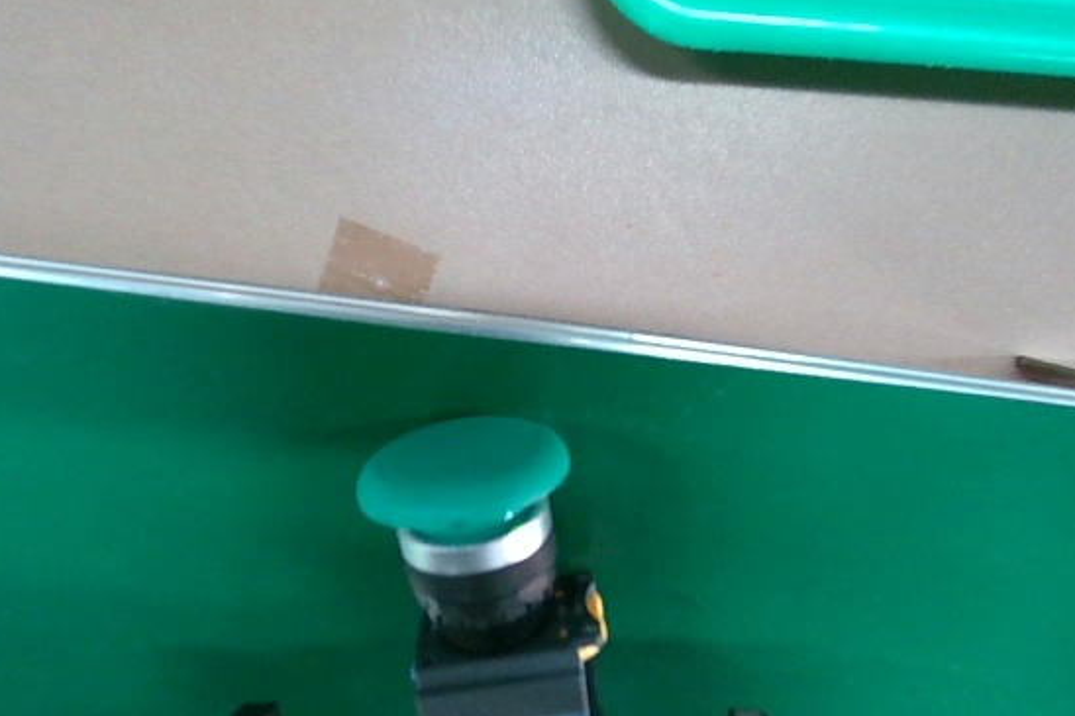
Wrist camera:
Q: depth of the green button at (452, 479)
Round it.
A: 14 centimeters
